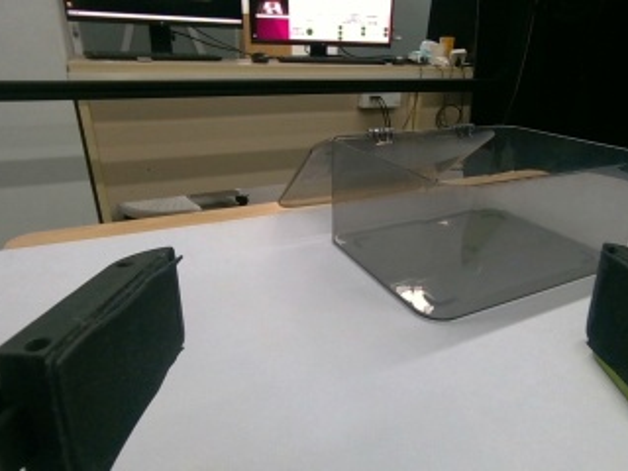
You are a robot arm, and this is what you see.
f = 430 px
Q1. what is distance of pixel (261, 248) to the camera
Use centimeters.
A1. I'd say 40.0 cm.

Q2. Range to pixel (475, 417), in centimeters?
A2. Pixel (475, 417) sits about 21.2 cm away.

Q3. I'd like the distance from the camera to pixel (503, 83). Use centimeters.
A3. Pixel (503, 83) sits about 141.2 cm away.

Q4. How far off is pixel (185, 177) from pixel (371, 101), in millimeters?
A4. Best guess: 734 mm.

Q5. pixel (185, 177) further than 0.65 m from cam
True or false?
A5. true

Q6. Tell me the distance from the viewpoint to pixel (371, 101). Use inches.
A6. 62.8 in from the camera.

